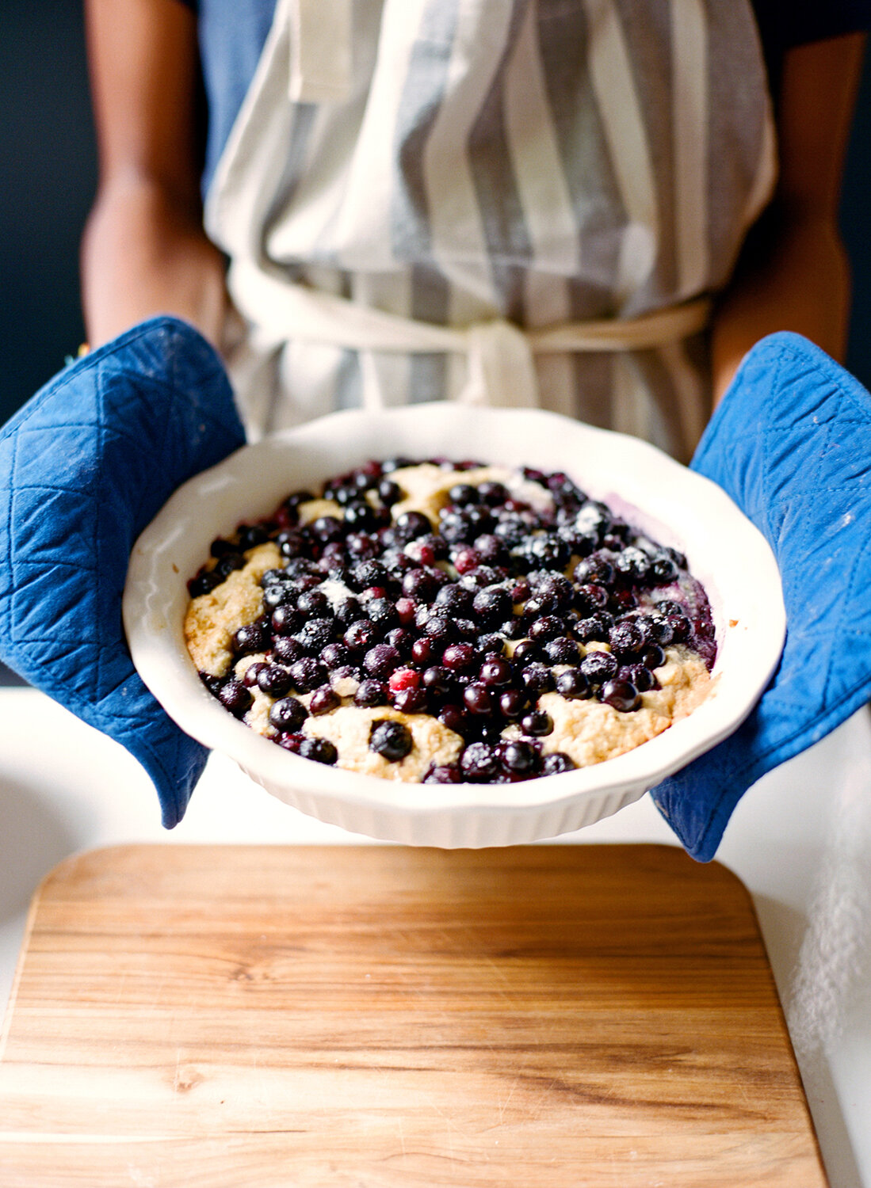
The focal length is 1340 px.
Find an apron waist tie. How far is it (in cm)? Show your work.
Pixel: (478, 340)
Endpoints: (239, 311), (695, 333)
Span in pixels = sqrt((695 - 239)^2 + (333 - 311)^2) = 457 px
True span ≈ 25.4 cm
Distance = focal length * true span / span in pixels = 1340 * 25.4 / 457 = 74.5 cm
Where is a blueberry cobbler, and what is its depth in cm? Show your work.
Pixel: (448, 626)
Endpoints: (188, 612), (712, 637)
Span in pixels = sqrt((712 - 188)^2 + (637 - 612)^2) = 525 px
True span ≈ 22.2 cm
Distance = focal length * true span / span in pixels = 1340 * 22.2 / 525 = 56.7 cm
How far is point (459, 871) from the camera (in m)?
0.622
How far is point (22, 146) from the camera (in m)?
0.950
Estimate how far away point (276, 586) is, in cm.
58.8
